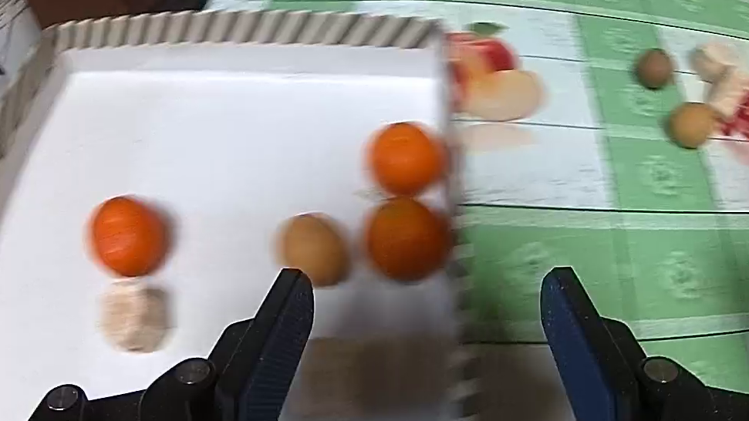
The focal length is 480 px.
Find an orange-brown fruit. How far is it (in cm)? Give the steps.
Pixel: (408, 238)
Endpoints: (387, 275), (425, 205)
Size in the image = √((425 - 387)² + (275 - 205)²) = 80 px
Physical size ≈ 2.8 cm
Depth = focal length × physical size / size in the image = 480 × 2.8 / 80 = 16.8 cm
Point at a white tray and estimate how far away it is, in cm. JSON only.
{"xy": [241, 119], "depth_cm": 21.3}
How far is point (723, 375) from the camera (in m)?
0.15
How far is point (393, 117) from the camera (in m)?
0.22
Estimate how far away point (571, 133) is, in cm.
22.4
